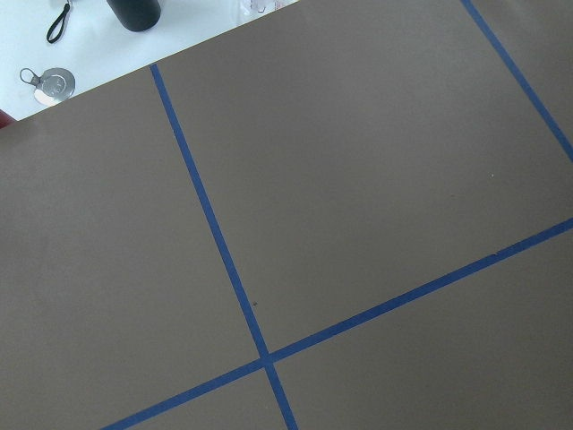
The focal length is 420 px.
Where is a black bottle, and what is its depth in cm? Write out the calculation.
Pixel: (138, 15)
Edges: (116, 15), (159, 15)
Size in the image = 159 - 116 = 43 px
Real size: about 6.7 cm
Depth = focal length * real size / size in the image = 420 * 6.7 / 43 = 65.4 cm
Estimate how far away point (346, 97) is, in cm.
51.1
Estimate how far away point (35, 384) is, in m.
0.455
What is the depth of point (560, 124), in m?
0.477
